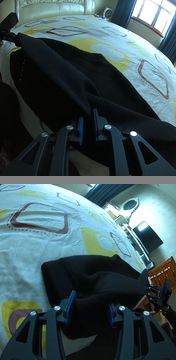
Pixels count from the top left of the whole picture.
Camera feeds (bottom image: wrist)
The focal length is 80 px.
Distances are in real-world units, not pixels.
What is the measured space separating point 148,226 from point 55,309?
2.473 meters

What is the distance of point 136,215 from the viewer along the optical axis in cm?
187.3

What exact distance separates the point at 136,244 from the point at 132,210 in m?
1.370

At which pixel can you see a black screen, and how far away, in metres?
(148,237), 1.521 metres

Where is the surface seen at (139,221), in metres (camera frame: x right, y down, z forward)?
(1.556, -1.544, 1.805)

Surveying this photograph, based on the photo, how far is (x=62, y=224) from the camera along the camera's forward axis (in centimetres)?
25.3

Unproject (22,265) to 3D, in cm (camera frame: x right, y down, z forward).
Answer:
(-11.9, -1.2, 11.7)

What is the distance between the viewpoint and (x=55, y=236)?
0.204 meters

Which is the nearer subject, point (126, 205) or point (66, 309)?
point (66, 309)

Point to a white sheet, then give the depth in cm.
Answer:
(36, 251), 14.8 cm

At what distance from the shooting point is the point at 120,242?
620 millimetres

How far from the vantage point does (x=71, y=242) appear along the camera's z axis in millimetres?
231

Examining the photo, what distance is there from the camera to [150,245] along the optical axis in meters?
1.504

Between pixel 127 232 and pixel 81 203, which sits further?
pixel 127 232

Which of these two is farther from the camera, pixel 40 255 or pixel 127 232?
pixel 127 232

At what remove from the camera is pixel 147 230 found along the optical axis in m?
1.539

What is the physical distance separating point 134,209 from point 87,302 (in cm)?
316.1

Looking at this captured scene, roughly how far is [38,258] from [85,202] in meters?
1.070

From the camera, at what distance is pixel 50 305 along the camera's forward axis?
119 millimetres
